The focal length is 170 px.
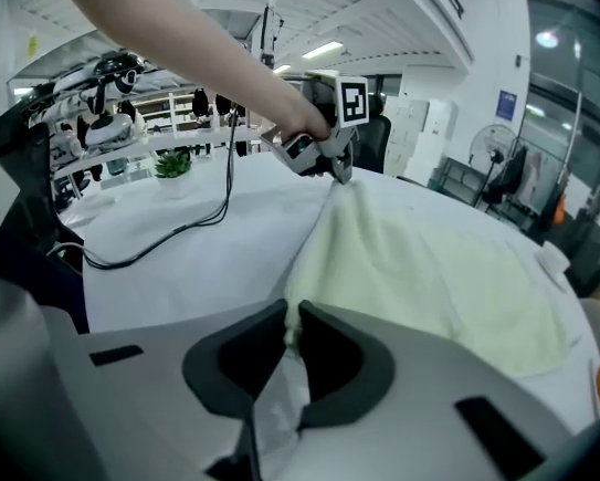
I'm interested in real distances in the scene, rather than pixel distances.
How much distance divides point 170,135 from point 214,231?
1.298 m

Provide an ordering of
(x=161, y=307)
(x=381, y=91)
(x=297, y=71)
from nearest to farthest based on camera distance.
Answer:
(x=161, y=307) < (x=381, y=91) < (x=297, y=71)

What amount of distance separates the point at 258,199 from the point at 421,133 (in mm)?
3231

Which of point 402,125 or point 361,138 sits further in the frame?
point 402,125

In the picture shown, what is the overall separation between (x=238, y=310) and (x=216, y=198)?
0.707 feet

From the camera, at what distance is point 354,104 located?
0.547 feet

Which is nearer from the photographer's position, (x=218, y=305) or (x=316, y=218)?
(x=218, y=305)

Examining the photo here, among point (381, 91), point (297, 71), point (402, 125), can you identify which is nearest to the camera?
point (402, 125)

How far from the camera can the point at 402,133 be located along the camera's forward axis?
233.5cm

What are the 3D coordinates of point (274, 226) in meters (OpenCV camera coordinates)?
(-0.035, -0.020, 0.227)

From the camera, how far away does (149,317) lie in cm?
11.0

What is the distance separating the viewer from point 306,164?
0.220 m

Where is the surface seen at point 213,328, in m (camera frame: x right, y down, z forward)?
(-0.068, 0.072, 0.117)

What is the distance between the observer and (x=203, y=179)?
0.331m

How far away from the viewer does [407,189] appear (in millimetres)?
395

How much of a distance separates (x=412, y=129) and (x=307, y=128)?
10.692 ft

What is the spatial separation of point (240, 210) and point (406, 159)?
327.5 centimetres

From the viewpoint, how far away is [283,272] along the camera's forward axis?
0.555 feet

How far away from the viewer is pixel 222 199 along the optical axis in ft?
0.883

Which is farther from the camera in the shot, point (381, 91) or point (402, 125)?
point (381, 91)

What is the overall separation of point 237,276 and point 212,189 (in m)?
0.225

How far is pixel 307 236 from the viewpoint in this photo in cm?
21.7

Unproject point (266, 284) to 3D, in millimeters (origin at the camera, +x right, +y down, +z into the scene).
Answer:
(-31, 43, 156)
